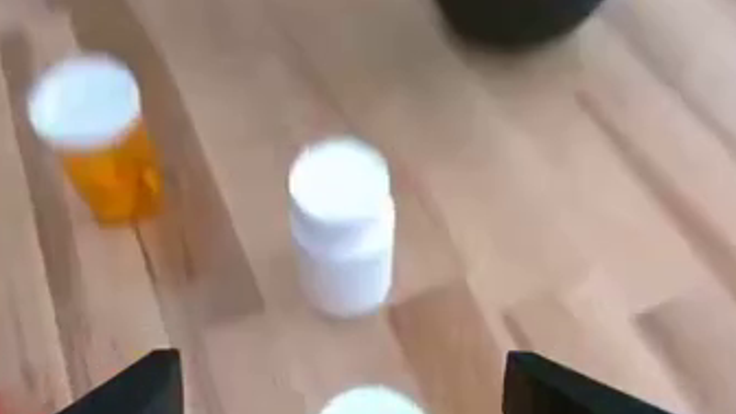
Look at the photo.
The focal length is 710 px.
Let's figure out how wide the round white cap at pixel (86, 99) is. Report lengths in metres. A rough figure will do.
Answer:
About 0.05 metres
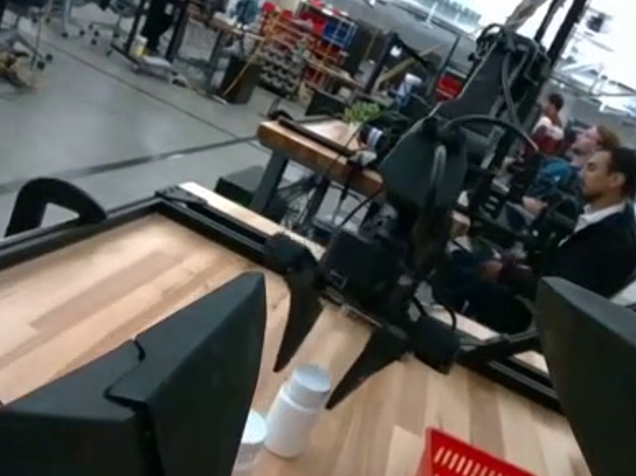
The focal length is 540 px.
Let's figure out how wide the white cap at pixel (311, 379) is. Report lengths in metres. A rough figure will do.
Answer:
About 0.04 metres
